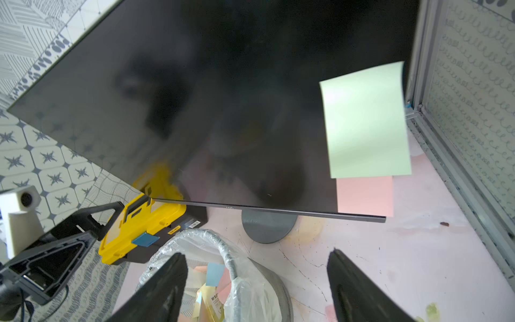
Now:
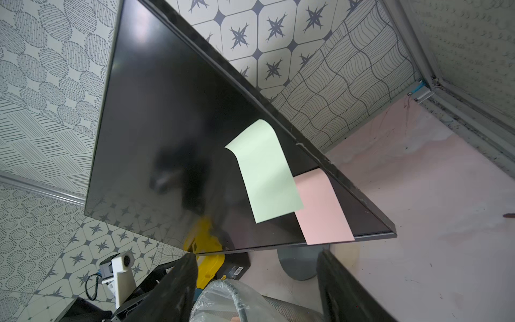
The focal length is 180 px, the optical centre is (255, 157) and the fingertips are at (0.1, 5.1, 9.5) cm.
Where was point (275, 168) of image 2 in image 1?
[389, 126]
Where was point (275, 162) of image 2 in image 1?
[390, 119]
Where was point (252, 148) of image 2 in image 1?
[358, 91]
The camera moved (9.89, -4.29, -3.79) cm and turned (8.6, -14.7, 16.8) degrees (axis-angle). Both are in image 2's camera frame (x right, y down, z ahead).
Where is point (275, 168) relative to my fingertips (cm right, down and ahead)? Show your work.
In image 1: (389, 126)
Lens distortion: small
With the camera's turn undone = (389, 126) rotated by (-8.6, 14.7, -16.8) degrees = (456, 95)
Disparity in x = 456 - 275 = 181 px
Pixels from centre = 456 - 255 = 201 px
Depth = (focal length · move right - pixels from centre · move ahead) / disparity = (180 · 9.89 - 201 · (-3.79)) / 181 = (1780.2 - (-761.79)) / 181 = 2541.99 / 181 = 14.0 cm
Right of the camera = (x - centre x) · depth / focal length = (275 - 255) · 14.0 / 180 = 1.6 cm
Down from the camera = (y - centre y) · depth / focal length = (168 - 157) · 14.0 / 180 = 0.9 cm
Offset = (right, down, depth) - fingertips = (1.6, 0.9, 14.0) - (0.1, 5.1, 9.5) = (1.5, -4.2, 4.5) cm
Between the fingers? no
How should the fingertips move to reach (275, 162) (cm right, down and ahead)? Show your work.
In image 1: (390, 119)
Lens distortion: small
With the camera's turn undone = (390, 119) rotated by (-8.6, 14.7, -16.8) degrees = (453, 87)
Disparity in x = 453 - 275 = 178 px
Pixels from centre = 453 - 255 = 198 px
Depth = (focal length · move right - pixels from centre · move ahead) / disparity = (180 · 9.89 - 198 · (-3.79)) / 178 = (1780.2 - (-750.42)) / 178 = 2530.62 / 178 = 14.2 cm
Right of the camera = (x - centre x) · depth / focal length = (275 - 255) · 14.2 / 180 = 1.6 cm
Down from the camera = (y - centre y) · depth / focal length = (162 - 157) · 14.2 / 180 = 0.4 cm
Offset = (right, down, depth) - fingertips = (1.6, 0.4, 14.2) - (0.1, 5.1, 9.5) = (1.5, -4.7, 4.7) cm
Between the fingers? no
